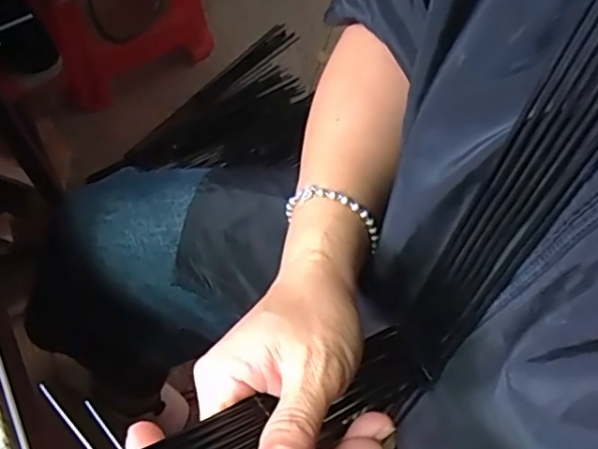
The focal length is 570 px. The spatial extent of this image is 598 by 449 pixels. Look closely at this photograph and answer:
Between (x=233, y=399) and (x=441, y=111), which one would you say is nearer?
(x=233, y=399)

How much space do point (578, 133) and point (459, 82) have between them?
0.176 feet

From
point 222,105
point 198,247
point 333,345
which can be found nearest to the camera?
point 333,345

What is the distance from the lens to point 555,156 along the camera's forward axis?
0.742ft

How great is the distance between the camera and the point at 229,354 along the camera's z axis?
0.243 m

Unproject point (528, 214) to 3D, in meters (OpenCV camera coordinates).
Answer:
(0.092, -0.004, 0.247)

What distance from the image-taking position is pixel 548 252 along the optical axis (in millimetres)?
241

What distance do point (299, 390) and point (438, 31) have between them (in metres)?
0.178

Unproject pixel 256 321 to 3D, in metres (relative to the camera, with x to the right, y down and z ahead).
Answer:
(-0.019, 0.043, 0.251)

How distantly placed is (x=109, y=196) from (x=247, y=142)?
2.859 feet

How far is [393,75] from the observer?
13.35 inches

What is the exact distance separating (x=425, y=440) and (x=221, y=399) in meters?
0.188

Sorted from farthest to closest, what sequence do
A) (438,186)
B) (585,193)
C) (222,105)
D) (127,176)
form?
(222,105) > (127,176) > (438,186) > (585,193)

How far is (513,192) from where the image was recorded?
0.249 metres

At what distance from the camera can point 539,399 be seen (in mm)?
229

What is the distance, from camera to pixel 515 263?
264mm

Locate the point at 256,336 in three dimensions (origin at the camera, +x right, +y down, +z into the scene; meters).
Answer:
(-0.019, 0.048, 0.247)

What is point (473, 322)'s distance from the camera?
311 millimetres

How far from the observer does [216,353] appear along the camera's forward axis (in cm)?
24.5

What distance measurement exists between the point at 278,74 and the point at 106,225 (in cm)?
106.9

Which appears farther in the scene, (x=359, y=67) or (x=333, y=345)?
(x=359, y=67)

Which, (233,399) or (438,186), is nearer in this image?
(233,399)

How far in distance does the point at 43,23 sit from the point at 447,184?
1.082m
